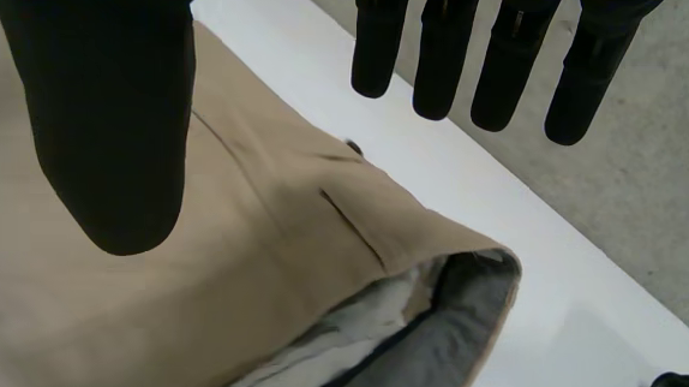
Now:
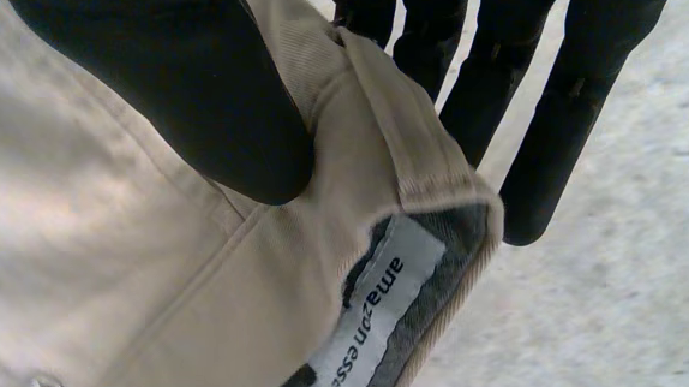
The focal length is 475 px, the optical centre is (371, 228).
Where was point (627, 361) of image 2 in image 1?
out of view
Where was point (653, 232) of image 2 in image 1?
out of view
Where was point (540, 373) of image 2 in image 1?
out of view
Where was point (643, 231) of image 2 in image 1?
out of view
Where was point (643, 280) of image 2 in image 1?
out of view
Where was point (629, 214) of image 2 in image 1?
out of view
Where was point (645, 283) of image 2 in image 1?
out of view
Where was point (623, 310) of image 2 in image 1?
out of view
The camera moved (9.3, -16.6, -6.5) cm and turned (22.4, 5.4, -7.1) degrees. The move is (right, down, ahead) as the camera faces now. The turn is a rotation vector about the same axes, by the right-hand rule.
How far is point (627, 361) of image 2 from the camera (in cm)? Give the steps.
Match in image 1: out of view, so can't triangulate
Depth ≈ 55.2 cm
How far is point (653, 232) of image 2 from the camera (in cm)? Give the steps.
Match in image 1: out of view, so can't triangulate
Depth ≈ 53.4 cm
